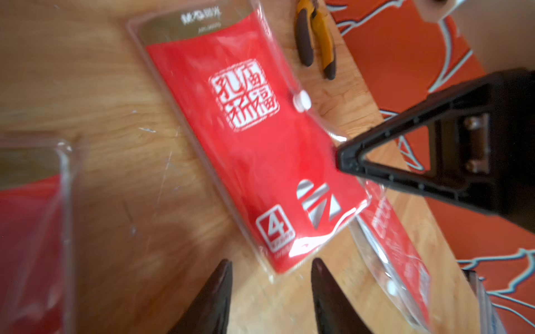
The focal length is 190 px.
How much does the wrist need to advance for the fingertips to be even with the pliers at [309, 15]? About 9.7 in, forward only.
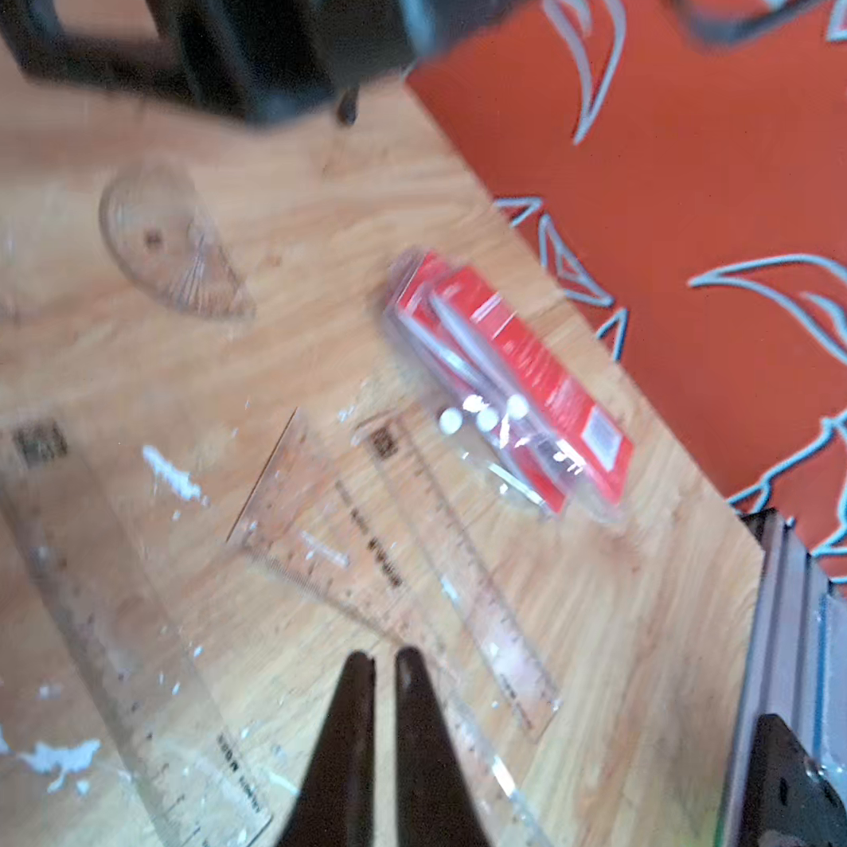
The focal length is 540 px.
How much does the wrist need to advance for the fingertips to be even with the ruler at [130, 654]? About 2.3 in, forward only.
